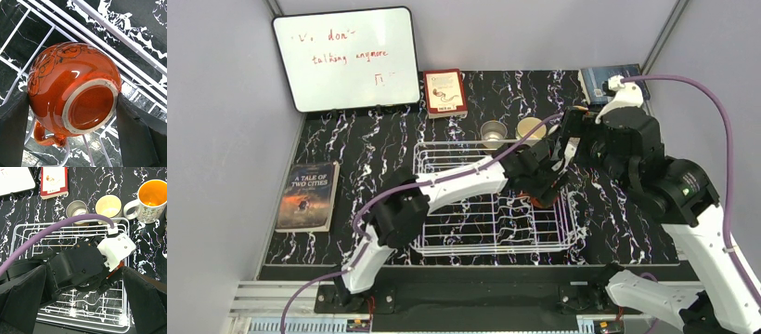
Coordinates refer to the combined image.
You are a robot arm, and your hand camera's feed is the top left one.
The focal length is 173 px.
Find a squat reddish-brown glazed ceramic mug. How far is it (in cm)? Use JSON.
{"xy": [66, 78], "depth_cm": 12.0}
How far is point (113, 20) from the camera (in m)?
0.21
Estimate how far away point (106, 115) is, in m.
0.14
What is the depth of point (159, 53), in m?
0.22
